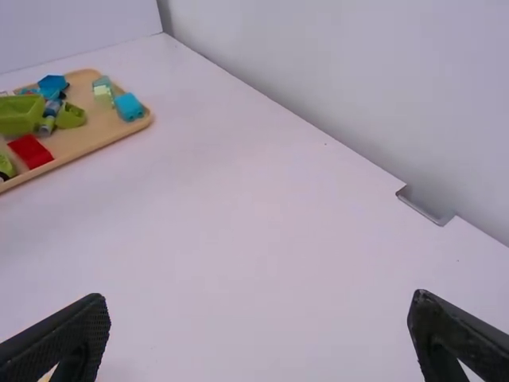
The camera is 28 cm above the work surface.
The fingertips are 19 cm off the work surface.
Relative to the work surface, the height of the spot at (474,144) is 7 cm.
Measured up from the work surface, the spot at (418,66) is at 13 cm.
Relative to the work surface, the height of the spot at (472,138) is 8 cm.
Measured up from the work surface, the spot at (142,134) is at 0 cm.
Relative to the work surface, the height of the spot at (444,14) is 18 cm.
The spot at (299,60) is 7 cm above the work surface.
